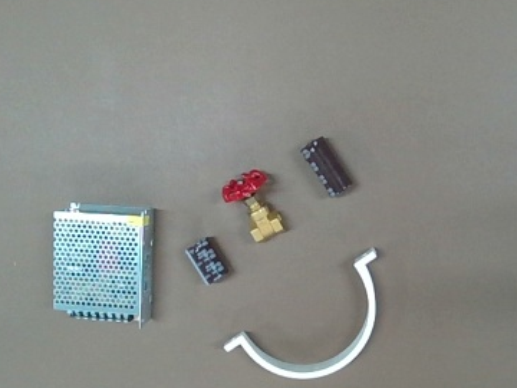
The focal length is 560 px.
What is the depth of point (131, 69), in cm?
61.7
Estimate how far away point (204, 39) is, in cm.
60.9
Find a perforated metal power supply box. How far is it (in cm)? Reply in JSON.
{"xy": [102, 243], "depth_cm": 60.0}
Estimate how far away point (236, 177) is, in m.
0.622
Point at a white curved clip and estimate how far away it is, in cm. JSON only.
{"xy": [300, 372], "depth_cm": 62.0}
